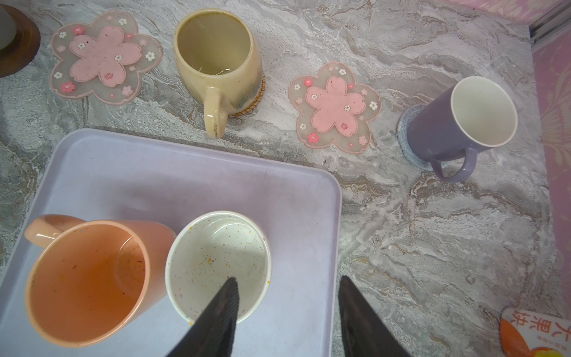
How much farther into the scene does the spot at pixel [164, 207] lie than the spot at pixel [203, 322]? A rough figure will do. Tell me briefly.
Depth difference is 8 inches.
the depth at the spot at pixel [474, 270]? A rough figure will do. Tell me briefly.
Its depth is about 12 inches.
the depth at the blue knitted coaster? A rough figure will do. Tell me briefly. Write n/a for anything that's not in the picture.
That's 13 inches.
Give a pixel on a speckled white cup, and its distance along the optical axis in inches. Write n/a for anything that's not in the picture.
[216, 259], 10 inches
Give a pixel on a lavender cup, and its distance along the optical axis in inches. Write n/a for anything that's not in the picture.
[457, 123], 9 inches
